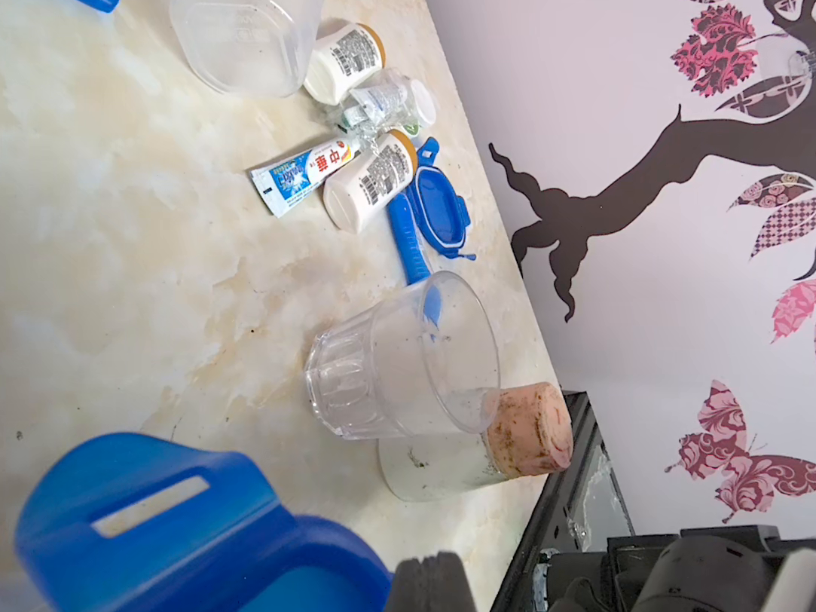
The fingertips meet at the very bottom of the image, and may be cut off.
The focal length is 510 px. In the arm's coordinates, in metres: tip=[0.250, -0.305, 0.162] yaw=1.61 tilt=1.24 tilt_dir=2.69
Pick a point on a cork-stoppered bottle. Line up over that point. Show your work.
Cork-stoppered bottle: at (527, 429)
Going straight down, the gripper lands at: (56, 598)
Error right in the picture ≈ 0.174 m
Error up in the picture ≈ 0.078 m
Picture right, in the arm's axes = (cos(yaw), sin(yaw)) = (cos(1.61), sin(1.61)) = (-0.039, 0.999)
Picture up, in the arm's axes = (-sin(yaw), cos(yaw)) = (-0.999, -0.039)
Move = error right · picture right + error up · picture up = 0.174 · (-0.039, 0.999) + 0.078 · (-0.999, -0.039) = (-0.085, 0.171) m
Goal = tip + move = (0.250, -0.305) + (-0.085, 0.171) = (0.165, -0.134) m
Length of the move = √((-0.085)² + 0.171²) = 0.191 m
Already lined up (within 0.02 m)? 0.191 ≥ 0.02, so no
